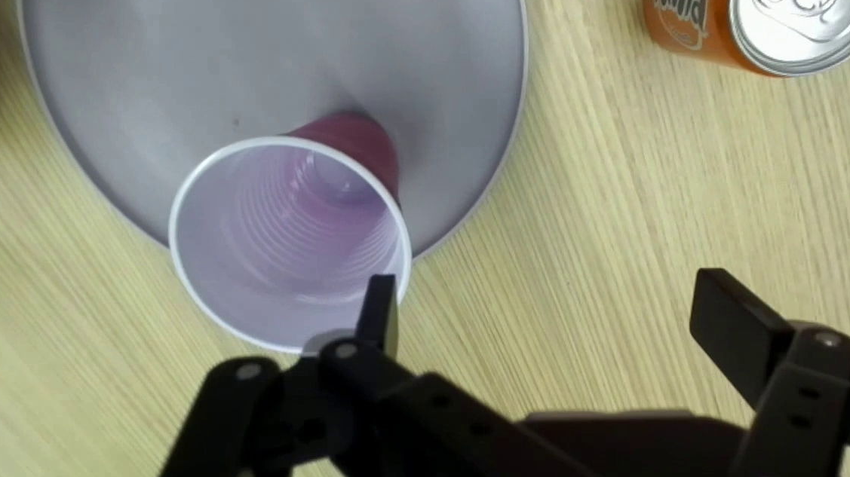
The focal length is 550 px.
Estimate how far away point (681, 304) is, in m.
0.342
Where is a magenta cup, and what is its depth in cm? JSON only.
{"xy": [304, 200], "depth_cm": 30.3}
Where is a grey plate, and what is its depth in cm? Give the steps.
Location: (193, 57)
Endpoints: (46, 111), (519, 111)
Span in the image = 519 - 46 = 473 px
True span ≈ 26.5 cm
Distance = focal length · true span / span in the image = 550 · 26.5 / 473 = 30.8 cm
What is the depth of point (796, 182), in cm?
30.9
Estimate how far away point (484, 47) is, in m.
0.288
